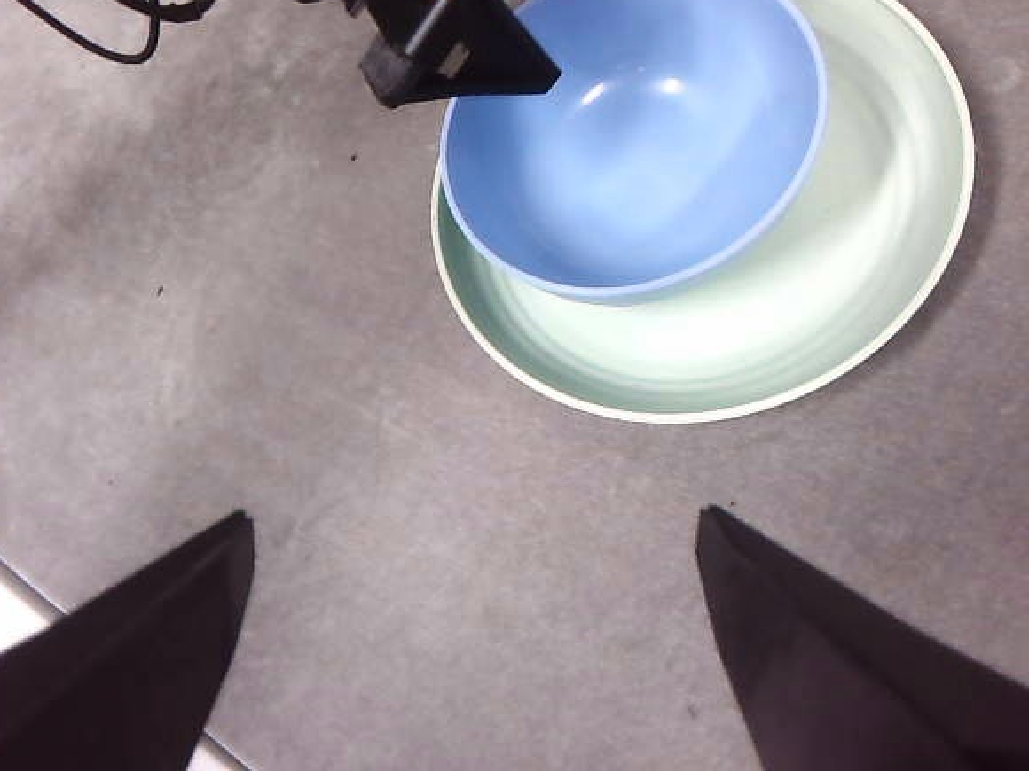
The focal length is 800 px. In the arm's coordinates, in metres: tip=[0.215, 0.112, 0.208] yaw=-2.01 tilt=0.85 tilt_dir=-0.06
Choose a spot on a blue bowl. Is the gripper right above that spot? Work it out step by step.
Blue bowl: at (634, 123)
Where the gripper would land: (678, 622)
Error right in the picture ≈ 0.001 m
Error up in the picture ≈ 0.204 m
Picture right, in the arm's axes = (cos(yaw), sin(yaw)) = (cos(-2.01), sin(-2.01)) = (-0.425, -0.905)
Picture up, in the arm's axes = (-sin(yaw), cos(yaw)) = (0.905, -0.425)
Move = error right * picture right + error up * picture up = 0.001 * (-0.425, -0.905) + 0.204 * (0.905, -0.425) = (0.184, -0.088) m
Target = tip + move = (0.215, 0.112) + (0.184, -0.088) = (0.399, 0.024) m
Distance to move = sqrt(0.184^2 + (-0.088)^2) = 0.204 m
Lined up (within 0.02 m)? 0.204 >= 0.02, so no
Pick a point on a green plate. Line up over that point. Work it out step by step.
Green plate: at (863, 257)
Where the gripper would land: (678, 622)
Error right in the picture ≈ 0.079 m
Error up in the picture ≈ 0.126 m
Picture right, in the arm's axes = (cos(yaw), sin(yaw)) = (cos(-2.01), sin(-2.01)) = (-0.425, -0.905)
Picture up, in the arm's axes = (-sin(yaw), cos(yaw)) = (0.905, -0.425)
Move = error right * picture right + error up * picture up = 0.079 * (-0.425, -0.905) + 0.126 * (0.905, -0.425) = (0.080, -0.125) m
Target = tip + move = (0.215, 0.112) + (0.080, -0.125) = (0.295, -0.013) m
Distance to move = sqrt(0.080^2 + (-0.125)^2) = 0.148 m
Lined up before the move (within 0.02 m)? 0.148 >= 0.02, so no
